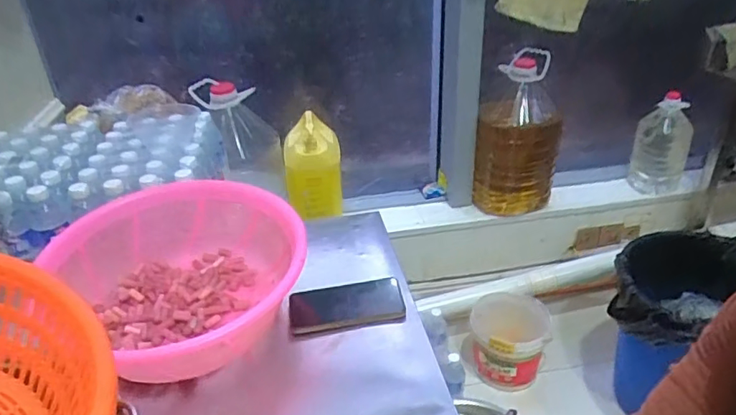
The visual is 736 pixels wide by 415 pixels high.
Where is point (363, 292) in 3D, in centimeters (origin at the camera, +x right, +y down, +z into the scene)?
(-0.7, 13.3, 84.5)

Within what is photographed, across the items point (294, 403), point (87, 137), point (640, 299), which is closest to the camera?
point (294, 403)

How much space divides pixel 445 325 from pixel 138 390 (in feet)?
3.643

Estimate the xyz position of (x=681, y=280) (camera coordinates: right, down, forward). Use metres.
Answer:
(0.885, 0.206, 1.530)

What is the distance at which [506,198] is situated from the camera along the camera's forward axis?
1.873m

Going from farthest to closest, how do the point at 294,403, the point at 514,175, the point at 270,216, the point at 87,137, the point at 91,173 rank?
the point at 514,175 → the point at 87,137 → the point at 91,173 → the point at 270,216 → the point at 294,403

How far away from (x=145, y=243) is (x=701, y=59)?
177.9 centimetres

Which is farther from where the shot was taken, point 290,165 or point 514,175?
point 514,175

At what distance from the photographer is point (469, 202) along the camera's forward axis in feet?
6.564

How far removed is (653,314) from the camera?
128.8 centimetres

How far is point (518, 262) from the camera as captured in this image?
200.0 centimetres

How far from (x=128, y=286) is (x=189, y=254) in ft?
0.384

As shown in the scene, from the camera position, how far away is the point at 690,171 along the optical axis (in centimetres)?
197.7

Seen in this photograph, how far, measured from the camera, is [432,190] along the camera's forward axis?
2.029 m

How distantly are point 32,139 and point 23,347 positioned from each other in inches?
29.67

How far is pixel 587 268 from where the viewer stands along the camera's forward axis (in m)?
1.889

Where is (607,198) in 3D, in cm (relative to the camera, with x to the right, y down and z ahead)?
(88.6, -3.3, 200.4)

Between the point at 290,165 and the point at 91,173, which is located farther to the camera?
the point at 290,165

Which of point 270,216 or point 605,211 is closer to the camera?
point 270,216

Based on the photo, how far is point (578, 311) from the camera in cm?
202.9

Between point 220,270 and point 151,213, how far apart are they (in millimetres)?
155

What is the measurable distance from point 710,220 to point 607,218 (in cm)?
35.0

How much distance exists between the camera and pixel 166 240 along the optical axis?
0.914 metres
